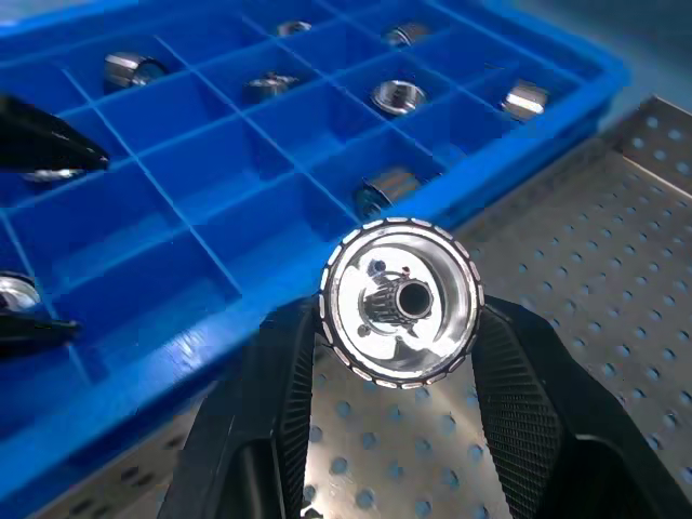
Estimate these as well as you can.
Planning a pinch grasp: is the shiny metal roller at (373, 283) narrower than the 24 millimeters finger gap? no
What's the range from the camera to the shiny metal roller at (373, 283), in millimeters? 98 millimeters or so.
